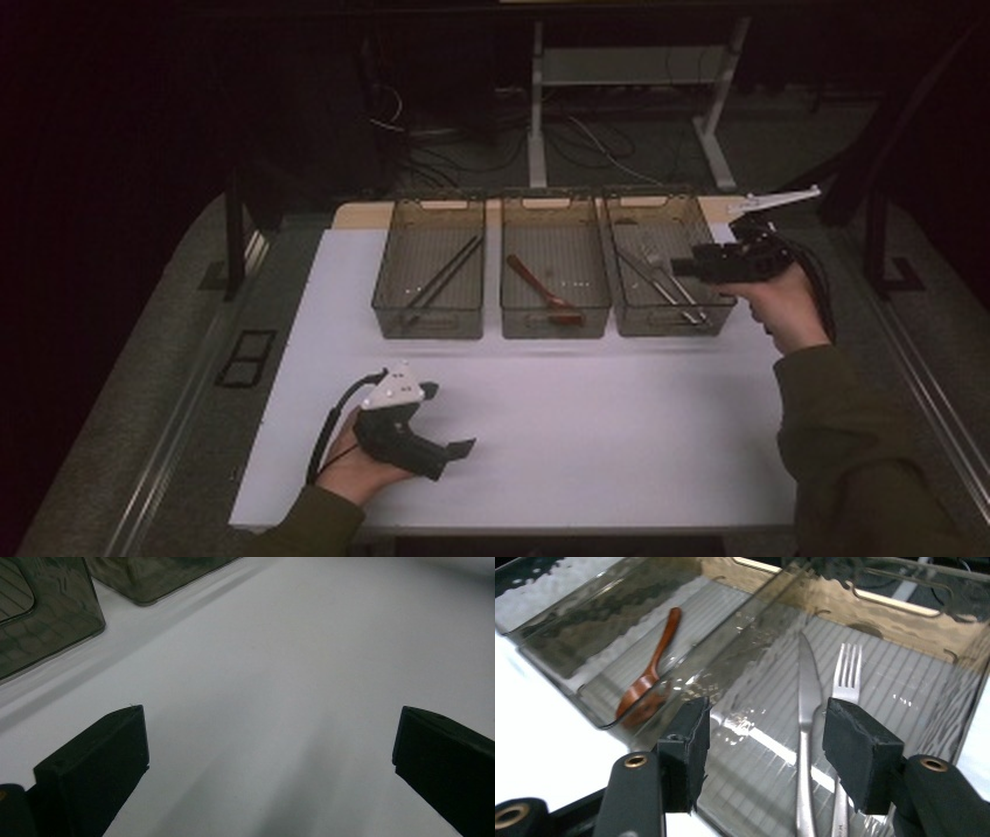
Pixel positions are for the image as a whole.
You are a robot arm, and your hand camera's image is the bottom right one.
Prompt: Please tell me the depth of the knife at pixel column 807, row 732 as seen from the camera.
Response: The knife at pixel column 807, row 732 sits about 22.1 centimetres away.

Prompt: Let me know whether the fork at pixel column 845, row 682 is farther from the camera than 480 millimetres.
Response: No.

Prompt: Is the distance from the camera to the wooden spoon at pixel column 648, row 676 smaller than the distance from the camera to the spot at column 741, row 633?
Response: No.

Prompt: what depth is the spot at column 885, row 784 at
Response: About 7.1 centimetres from the camera.

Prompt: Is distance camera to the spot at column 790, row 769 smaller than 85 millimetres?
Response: No.

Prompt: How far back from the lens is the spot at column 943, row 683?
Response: Approximately 23.0 centimetres.

